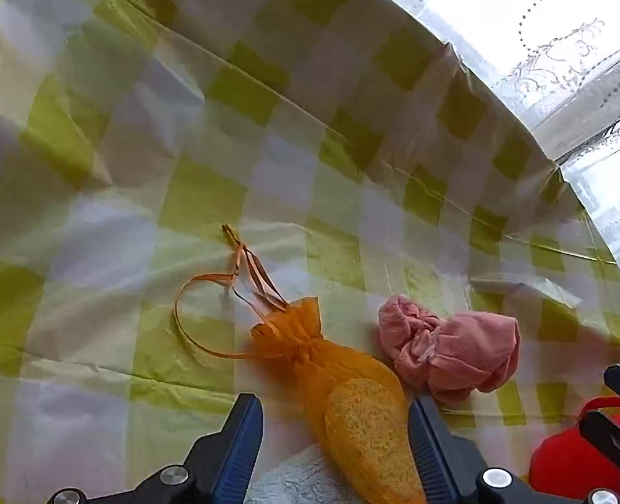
Q1. What is the distance between the camera and pixel 26,165?
A1. 15 centimeters

Q2. distance from camera to pixel 577,478?
A2. 25 centimeters

Q3. What distance is pixel 378,277 from the camera at?
A3. 32 centimeters

Q4. what depth is pixel 590,419 at
A4. 15 centimeters

Q5. From this vantage point, how far off is pixel 593,242?
A5. 48 centimeters

